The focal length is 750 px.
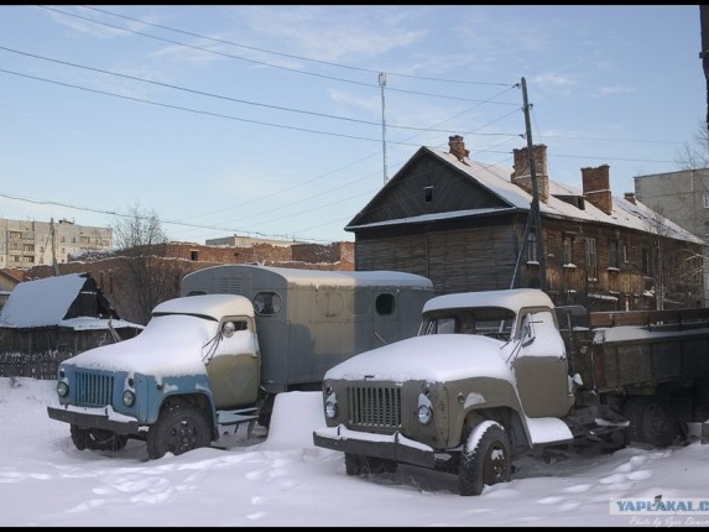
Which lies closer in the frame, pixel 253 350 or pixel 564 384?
pixel 564 384

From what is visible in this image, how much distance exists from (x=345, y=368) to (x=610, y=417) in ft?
15.0

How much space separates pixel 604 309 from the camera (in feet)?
117

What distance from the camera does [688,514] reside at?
6.16 m

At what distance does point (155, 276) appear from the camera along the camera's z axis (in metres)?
36.8

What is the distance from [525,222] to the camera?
101 ft

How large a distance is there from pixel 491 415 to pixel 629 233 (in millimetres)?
32066

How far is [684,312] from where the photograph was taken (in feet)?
45.5

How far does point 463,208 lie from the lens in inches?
1277

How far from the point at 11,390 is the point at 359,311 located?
1180 centimetres

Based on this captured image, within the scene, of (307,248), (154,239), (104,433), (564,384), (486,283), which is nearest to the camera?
(564,384)

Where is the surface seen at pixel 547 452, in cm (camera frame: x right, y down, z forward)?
(280, 271, 1092)

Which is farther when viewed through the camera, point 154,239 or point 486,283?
point 154,239

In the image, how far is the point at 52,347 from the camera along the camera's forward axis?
29483mm

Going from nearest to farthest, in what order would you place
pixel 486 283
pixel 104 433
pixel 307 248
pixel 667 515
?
pixel 667 515 → pixel 104 433 → pixel 486 283 → pixel 307 248

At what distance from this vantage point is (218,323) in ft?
39.8

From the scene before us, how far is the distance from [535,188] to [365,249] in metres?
14.6

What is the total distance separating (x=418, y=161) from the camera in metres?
34.5

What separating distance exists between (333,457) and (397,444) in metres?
2.05

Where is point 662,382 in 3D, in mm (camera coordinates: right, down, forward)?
(5113, 1940, 12454)

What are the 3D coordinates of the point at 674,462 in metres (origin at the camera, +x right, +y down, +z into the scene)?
(3.68, 2.25, 8.61)

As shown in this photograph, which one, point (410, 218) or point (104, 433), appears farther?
point (410, 218)

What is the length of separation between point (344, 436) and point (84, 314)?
1020 inches
